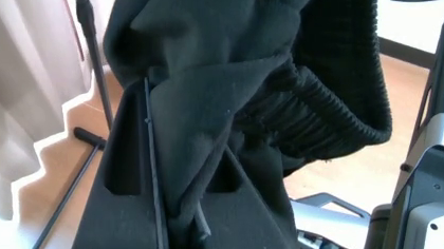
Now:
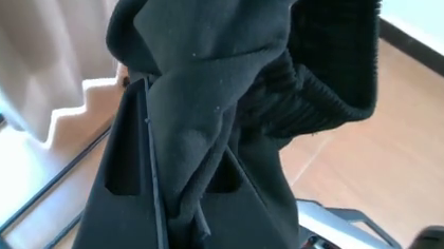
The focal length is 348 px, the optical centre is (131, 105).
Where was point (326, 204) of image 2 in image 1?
[298, 196]
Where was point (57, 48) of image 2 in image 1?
out of view
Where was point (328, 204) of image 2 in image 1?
[300, 195]
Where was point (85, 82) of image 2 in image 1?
[36, 145]
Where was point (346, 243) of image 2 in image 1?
[322, 227]
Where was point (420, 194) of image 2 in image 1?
[373, 156]
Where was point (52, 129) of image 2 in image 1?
[15, 202]
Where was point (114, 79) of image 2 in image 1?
[65, 133]
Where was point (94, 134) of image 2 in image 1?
[60, 193]
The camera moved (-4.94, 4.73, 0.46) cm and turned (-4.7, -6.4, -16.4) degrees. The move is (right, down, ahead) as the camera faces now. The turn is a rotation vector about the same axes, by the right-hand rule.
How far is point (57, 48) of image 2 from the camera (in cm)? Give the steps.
In image 1: out of view, so can't triangulate
Depth ≈ 98.9 cm
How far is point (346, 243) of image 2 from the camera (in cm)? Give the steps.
In image 1: (322, 227)
Lens distortion: small
With the camera's turn undone = (322, 227) rotated by (4.7, 6.4, 16.4) degrees = (327, 258)
Shift in x = 327 - 346 = -19 px
Pixels from centre = 327 - 131 = 196 px
Depth = (focal length × move right - pixels from centre × move ahead) / shift = (348 × (-4.94) - 196 × 0.46) / (-19) = (-1719.12 - 90.16) / (-19) = -1809.28 / (-19) = 95.2 cm
